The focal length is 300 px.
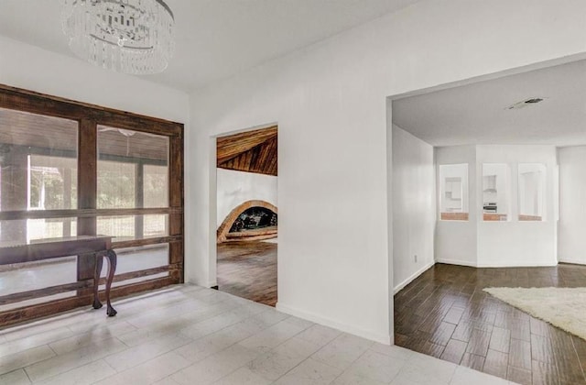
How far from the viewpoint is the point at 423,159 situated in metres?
5.52

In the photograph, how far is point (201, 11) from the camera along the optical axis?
102 inches

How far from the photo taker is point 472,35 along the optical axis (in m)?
2.18

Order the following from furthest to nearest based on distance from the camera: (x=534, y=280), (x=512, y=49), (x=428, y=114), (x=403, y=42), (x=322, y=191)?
1. (x=534, y=280)
2. (x=428, y=114)
3. (x=322, y=191)
4. (x=403, y=42)
5. (x=512, y=49)

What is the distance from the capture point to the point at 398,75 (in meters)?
2.54

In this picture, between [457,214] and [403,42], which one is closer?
[403,42]

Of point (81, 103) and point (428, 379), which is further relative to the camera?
point (81, 103)

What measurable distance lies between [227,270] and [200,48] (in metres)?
3.61

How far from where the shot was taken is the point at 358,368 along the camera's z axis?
2221mm

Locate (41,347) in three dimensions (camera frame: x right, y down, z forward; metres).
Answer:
(-2.17, 1.34, 2.55)

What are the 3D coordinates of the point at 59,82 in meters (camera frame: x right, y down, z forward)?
(-2.68, -1.26, 3.38)

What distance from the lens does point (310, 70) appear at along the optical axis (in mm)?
3139

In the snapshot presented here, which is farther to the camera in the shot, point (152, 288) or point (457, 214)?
point (457, 214)

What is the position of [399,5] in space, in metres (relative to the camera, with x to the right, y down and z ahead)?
(0.90, -1.57, 2.48)

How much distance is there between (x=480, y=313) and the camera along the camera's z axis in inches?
133

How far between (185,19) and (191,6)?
0.23 meters

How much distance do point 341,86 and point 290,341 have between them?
2436 mm

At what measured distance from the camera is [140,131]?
408 cm

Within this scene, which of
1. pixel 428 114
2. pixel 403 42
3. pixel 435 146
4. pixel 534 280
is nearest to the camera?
pixel 403 42

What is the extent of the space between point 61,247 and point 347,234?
2884mm

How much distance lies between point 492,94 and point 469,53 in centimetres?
118

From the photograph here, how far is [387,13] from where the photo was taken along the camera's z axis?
2584mm

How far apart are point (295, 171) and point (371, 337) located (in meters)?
1.78
